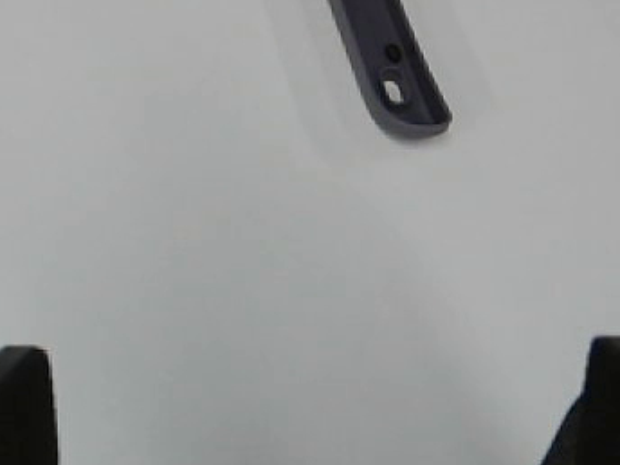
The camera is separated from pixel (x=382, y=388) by 0.343 m.
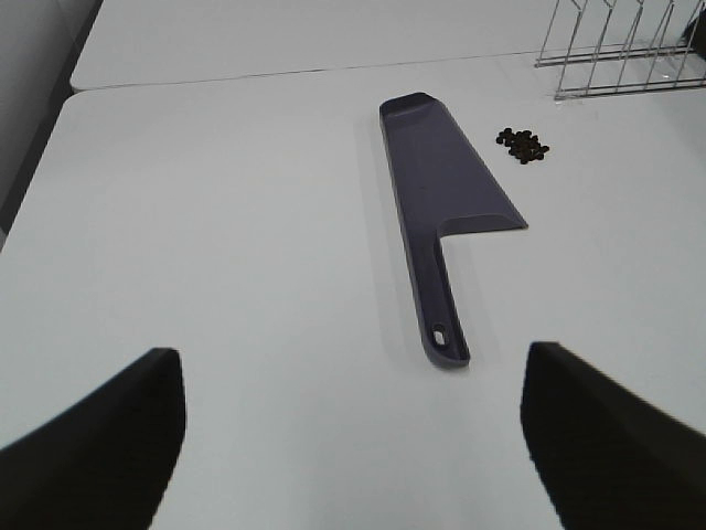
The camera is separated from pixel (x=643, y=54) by 0.699 m.
